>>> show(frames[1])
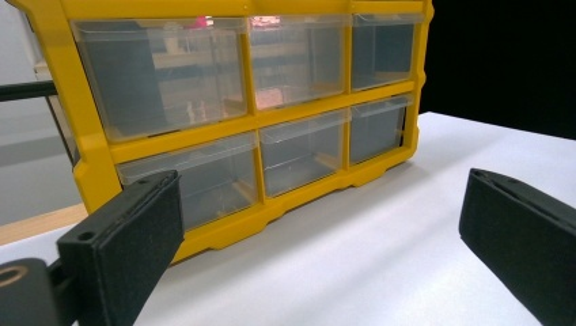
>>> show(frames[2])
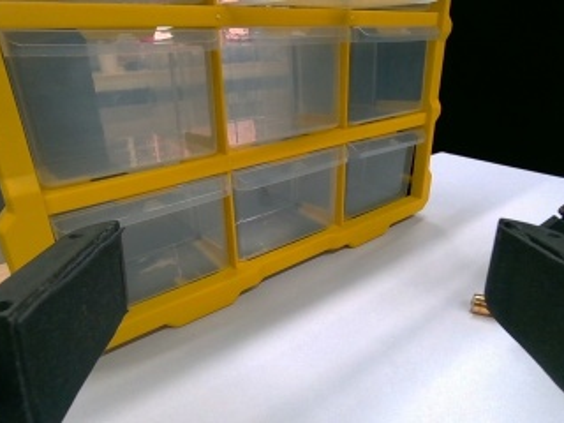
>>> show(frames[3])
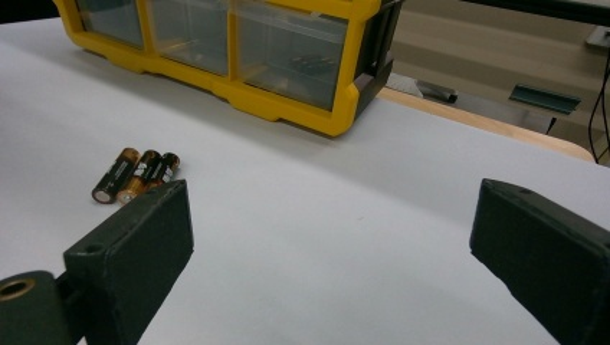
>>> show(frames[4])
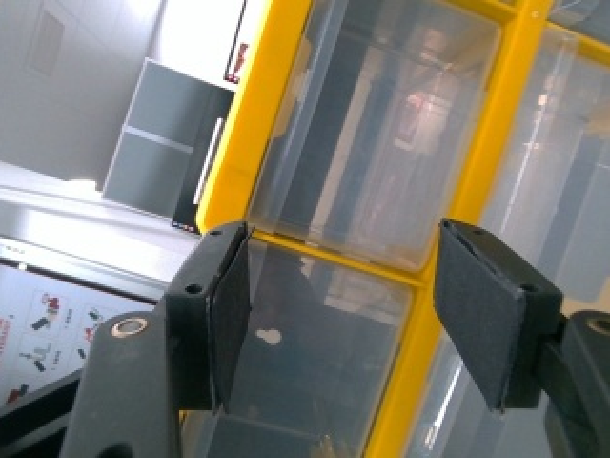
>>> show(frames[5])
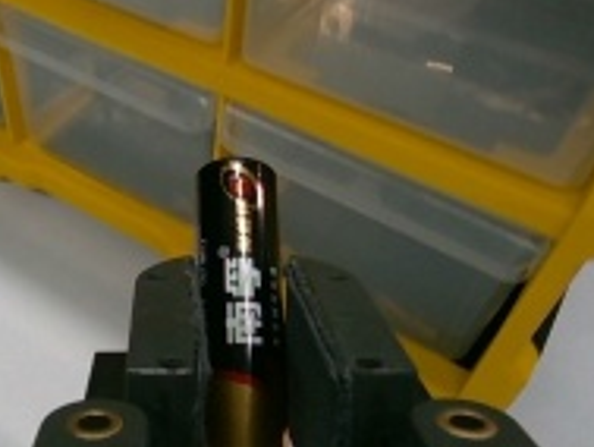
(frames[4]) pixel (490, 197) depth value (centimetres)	17.7
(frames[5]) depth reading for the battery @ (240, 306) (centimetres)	10.5
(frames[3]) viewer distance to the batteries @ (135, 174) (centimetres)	21.6
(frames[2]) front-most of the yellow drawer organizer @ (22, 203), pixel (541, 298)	pixel (541, 298)
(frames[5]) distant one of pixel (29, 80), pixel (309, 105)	pixel (29, 80)
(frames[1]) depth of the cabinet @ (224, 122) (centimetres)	25.4
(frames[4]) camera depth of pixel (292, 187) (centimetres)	17.1
